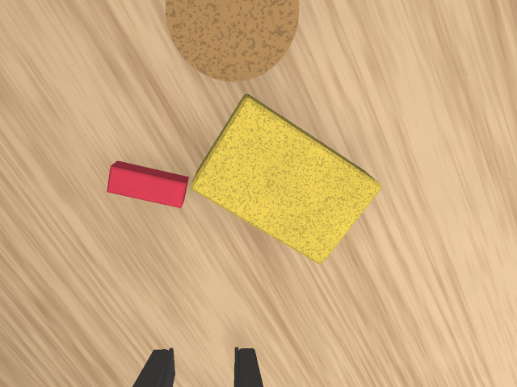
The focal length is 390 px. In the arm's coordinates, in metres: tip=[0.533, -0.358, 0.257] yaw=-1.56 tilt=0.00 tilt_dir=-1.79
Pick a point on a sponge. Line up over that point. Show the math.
Sponge: at (283, 181)
Where the gripper would land: (223, 205)
Gap right in the picture ≈ 0.043 m
Gap up in the picture ≈ 0.032 m
Picture right, in the arm's axes = (cos(yaw), sin(yaw)) = (cos(-1.56), sin(-1.56)) = (0.011, -1.000)
Picture up, in the arm's axes = (-sin(yaw), cos(yaw)) = (1.000, 0.011)
Move = gap right × picture right + gap up × picture up = 0.043 × (0.011, -1.000) + 0.032 × (1.000, 0.011) = (0.032, -0.043) m
Goal = tip + move = (0.533, -0.358) + (0.032, -0.043) = (0.565, -0.401) m
Length of the move = √(0.032² + (-0.043)²) = 0.054 m
Lined up before the move (within 0.02 m)? 0.054 ≥ 0.02, so no
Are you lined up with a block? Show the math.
Block: at (147, 184)
Where the gripper would land: (223, 205)
Gap right in the picture ≈ -0.055 m
Gap up in the picture ≈ 0.025 m
Picture right, in the arm's axes = (cos(yaw), sin(yaw)) = (cos(-1.56), sin(-1.56)) = (0.011, -1.000)
Picture up, in the arm's axes = (-sin(yaw), cos(yaw)) = (1.000, 0.011)
Move = gap right × picture right + gap up × picture up = -0.055 × (0.011, -1.000) + 0.025 × (1.000, 0.011) = (0.024, 0.055) m
Goal = tip + move = (0.533, -0.358) + (0.024, 0.055) = (0.557, -0.303) m
Length of the move = √(0.024² + 0.055²) = 0.060 m
Lined up (within 0.02 m)? 0.060 ≥ 0.02, so no
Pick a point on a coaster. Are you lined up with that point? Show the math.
Coaster: at (232, 35)
Where the gripper would land: (223, 205)
Gap right in the picture ≈ 0.008 m
Gap up in the picture ≈ 0.127 m
Picture right, in the arm's axes = (cos(yaw), sin(yaw)) = (cos(-1.56), sin(-1.56)) = (0.011, -1.000)
Picture up, in the arm's axes = (-sin(yaw), cos(yaw)) = (1.000, 0.011)
Move = gap right × picture right + gap up × picture up = 0.008 × (0.011, -1.000) + 0.127 × (1.000, 0.011) = (0.127, -0.007) m
Goal = tip + move = (0.533, -0.358) + (0.127, -0.007) = (0.660, -0.365) m
Length of the move = √(0.127² + (-0.007)²) = 0.127 m
Lined up (within 0.02 m)? 0.127 ≥ 0.02, so no
